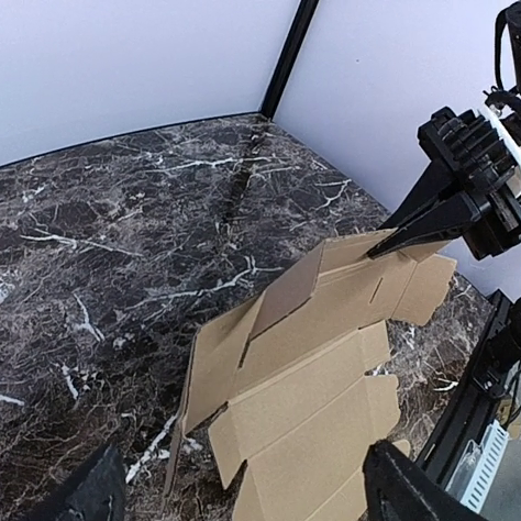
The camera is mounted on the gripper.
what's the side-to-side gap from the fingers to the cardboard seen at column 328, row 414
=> Something like 3.0 inches right.
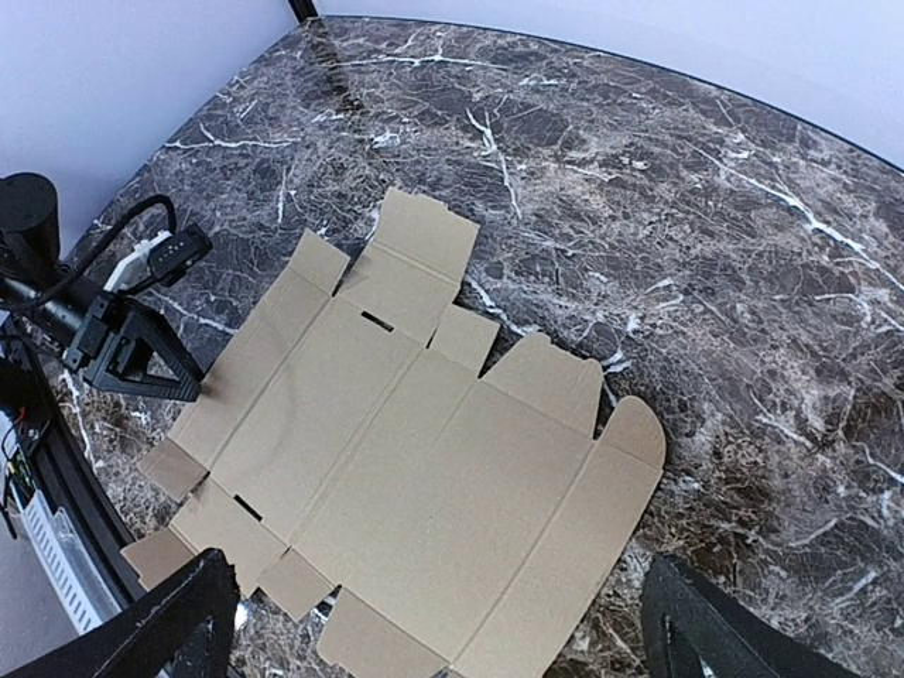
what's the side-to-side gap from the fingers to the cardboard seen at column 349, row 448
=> Something like 2.5 inches left.
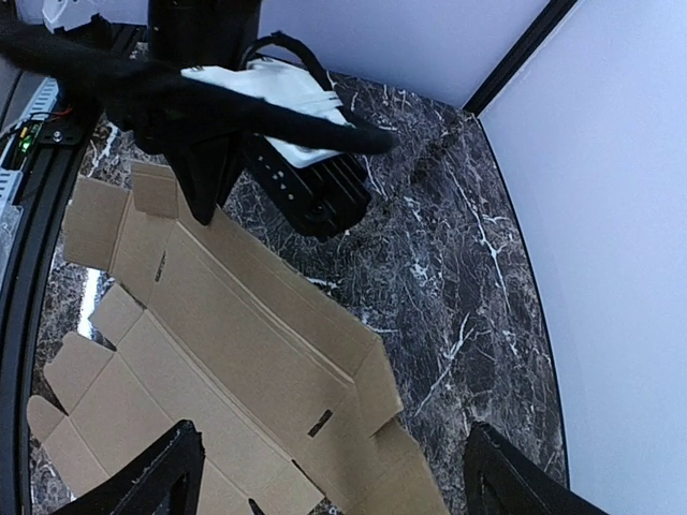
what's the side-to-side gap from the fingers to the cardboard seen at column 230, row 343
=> Something like 3.0 inches left.
